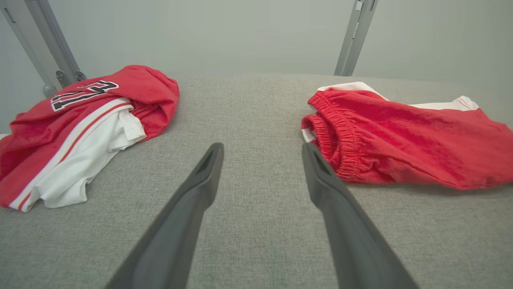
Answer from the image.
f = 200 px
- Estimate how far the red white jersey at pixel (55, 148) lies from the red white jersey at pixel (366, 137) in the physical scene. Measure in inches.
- ~12.8 in
